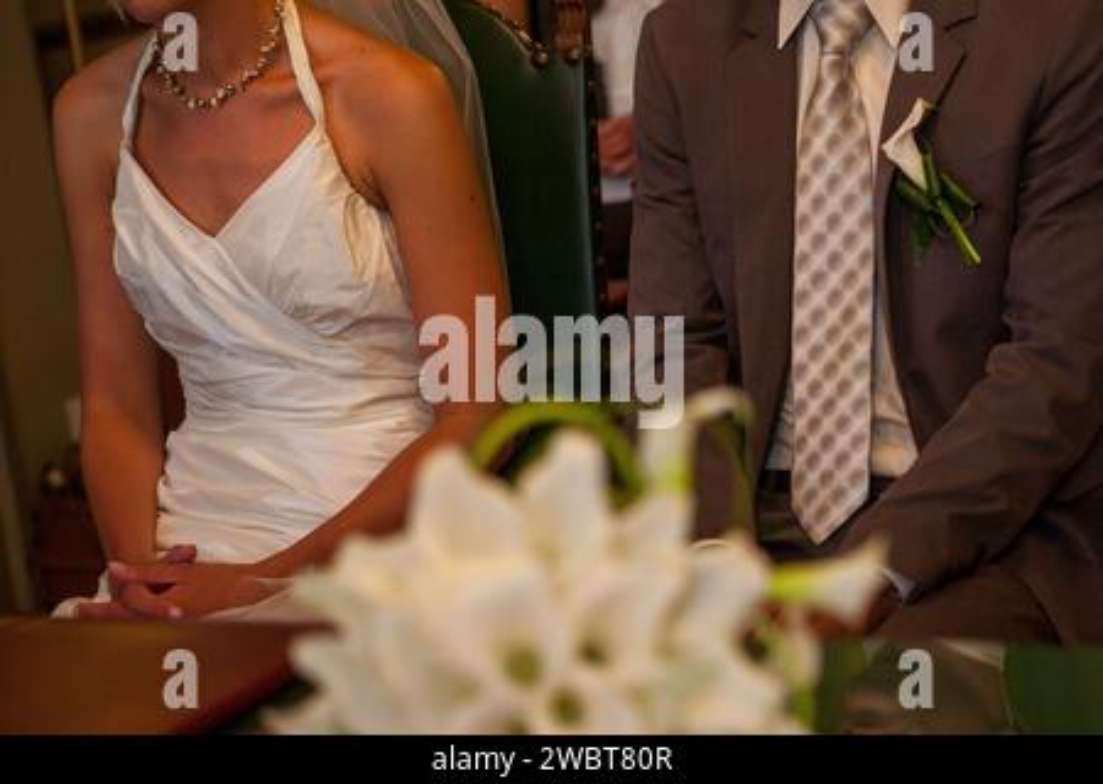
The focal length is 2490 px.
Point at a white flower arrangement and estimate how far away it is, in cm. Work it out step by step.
Location: (564, 608)
Opposite edges: (295, 648), (878, 584)
Span in the image = sqrt((878 - 295)**2 + (648 - 584)**2) = 587 px
Actual span ~ 31.0 cm
Distance from the camera = focal length * actual span / span in the image = 2490 * 31.0 / 587 = 131.5 cm
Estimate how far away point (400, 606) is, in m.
1.309
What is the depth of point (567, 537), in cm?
131.3
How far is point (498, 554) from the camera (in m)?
1.310
